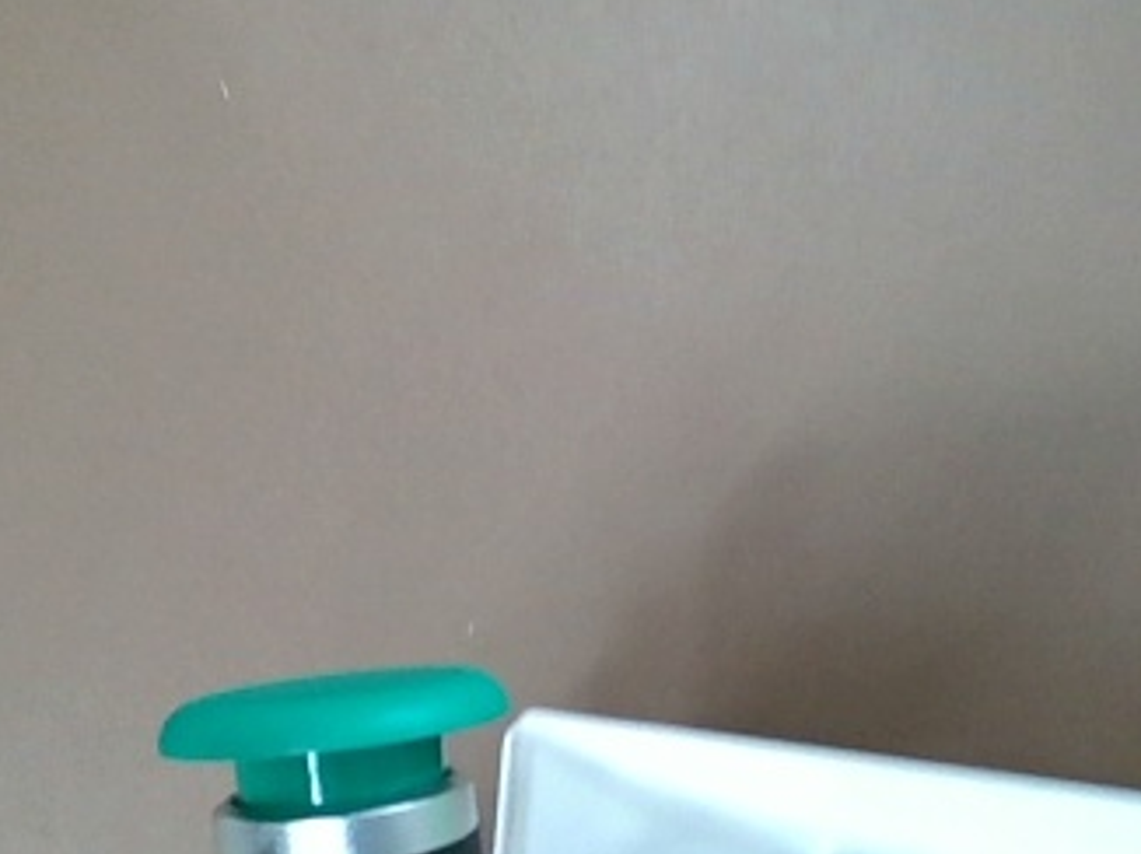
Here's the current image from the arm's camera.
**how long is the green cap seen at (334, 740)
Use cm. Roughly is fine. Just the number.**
3

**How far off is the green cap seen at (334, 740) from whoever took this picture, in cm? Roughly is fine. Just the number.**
15

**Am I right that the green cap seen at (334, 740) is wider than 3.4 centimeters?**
No

